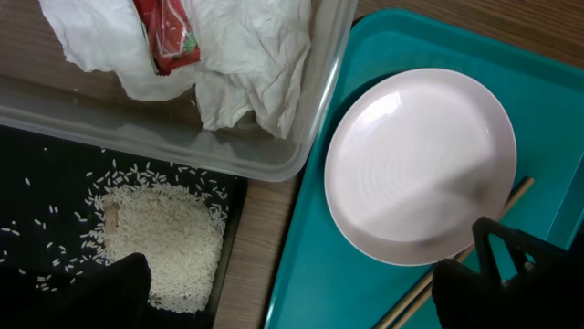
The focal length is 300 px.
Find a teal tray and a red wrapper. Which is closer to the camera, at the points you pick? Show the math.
Teal tray: pixel (338, 288), depth ~ 31.2 cm
Red wrapper: pixel (175, 50), depth ~ 21.9 cm
Compare the depths: 21.9 < 31.2
Answer: red wrapper
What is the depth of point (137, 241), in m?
0.276
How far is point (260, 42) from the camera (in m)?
0.231
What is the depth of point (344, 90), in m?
0.271
